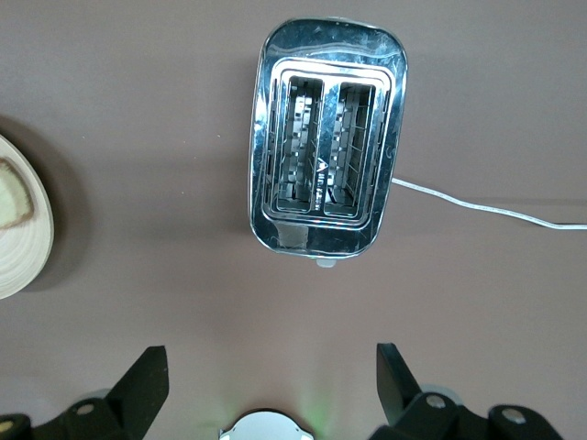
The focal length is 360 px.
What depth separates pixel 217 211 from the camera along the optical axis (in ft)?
1.901

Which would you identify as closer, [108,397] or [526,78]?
[108,397]

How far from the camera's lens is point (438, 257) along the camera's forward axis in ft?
1.972

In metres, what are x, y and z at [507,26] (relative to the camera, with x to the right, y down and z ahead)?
(0.300, -0.276, 0.497)

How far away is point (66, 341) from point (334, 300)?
502 mm

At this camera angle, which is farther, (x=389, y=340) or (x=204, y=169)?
(x=389, y=340)

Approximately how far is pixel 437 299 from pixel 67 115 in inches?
26.54

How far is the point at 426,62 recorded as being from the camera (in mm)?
512

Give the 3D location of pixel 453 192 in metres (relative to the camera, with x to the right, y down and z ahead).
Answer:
(0.253, -0.047, 0.568)

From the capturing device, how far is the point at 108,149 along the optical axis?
1.810 feet

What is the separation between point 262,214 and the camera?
1.295 ft

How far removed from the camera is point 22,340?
654mm

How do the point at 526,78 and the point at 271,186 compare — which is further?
the point at 526,78

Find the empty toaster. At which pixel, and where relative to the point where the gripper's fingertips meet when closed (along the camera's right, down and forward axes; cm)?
(326,137), offset (4.4, -14.9, 21.0)

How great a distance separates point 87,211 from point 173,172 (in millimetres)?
163

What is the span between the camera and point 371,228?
0.399m

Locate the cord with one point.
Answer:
(486,208)

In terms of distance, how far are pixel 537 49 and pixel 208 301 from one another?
0.647 metres

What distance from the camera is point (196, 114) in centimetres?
53.5
